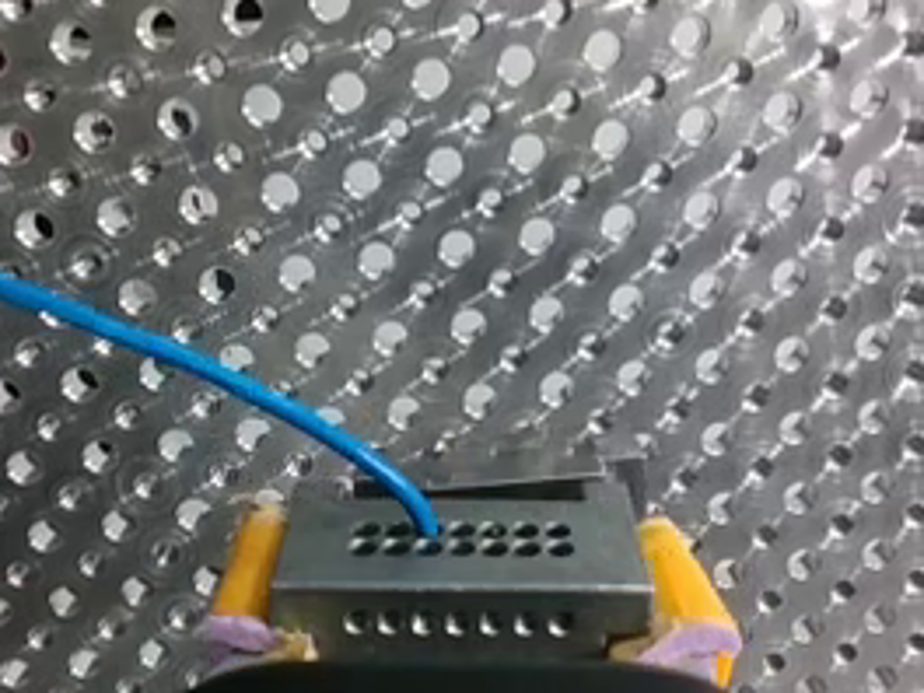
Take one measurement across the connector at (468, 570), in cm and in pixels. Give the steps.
True span ≈ 4.4 cm
Opposite edges: (262, 587), (642, 556)
Span in pixels = sqrt((642 - 262)^2 + (587 - 556)^2) = 381 px
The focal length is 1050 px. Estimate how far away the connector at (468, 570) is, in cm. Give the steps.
Distance from the camera = focal length * true span / span in pixels = 1050 * 4.4 / 381 = 12.1 cm
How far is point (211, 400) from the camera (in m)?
0.272
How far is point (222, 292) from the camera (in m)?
0.265
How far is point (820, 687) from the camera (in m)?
0.303
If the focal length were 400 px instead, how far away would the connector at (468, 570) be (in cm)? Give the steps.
Distance from the camera = focal length * true span / span in pixels = 400 * 4.4 / 381 = 4.6 cm
